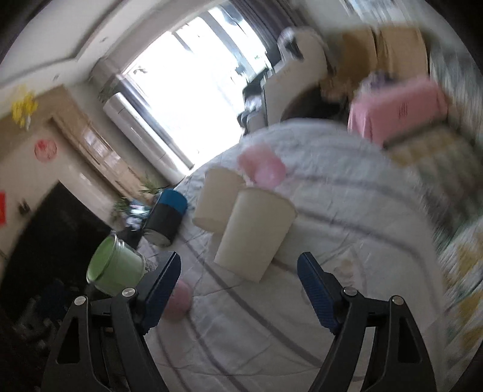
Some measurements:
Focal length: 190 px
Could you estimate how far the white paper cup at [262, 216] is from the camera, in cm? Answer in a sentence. The white paper cup at [262, 216] appears at a camera distance of 17.5 cm.
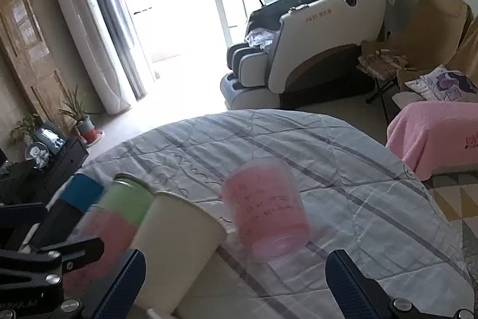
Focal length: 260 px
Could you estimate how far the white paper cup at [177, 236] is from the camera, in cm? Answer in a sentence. The white paper cup at [177, 236] appears at a camera distance of 18.3 cm.
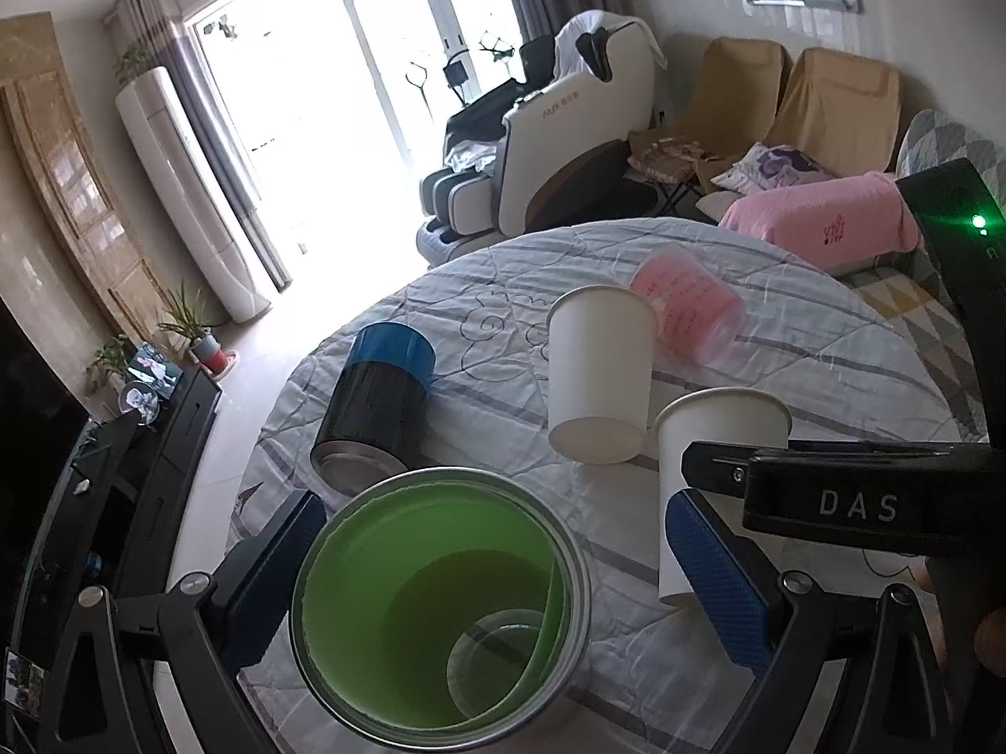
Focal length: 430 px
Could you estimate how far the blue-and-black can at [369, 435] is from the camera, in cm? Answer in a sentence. The blue-and-black can at [369, 435] appears at a camera distance of 22.8 cm.
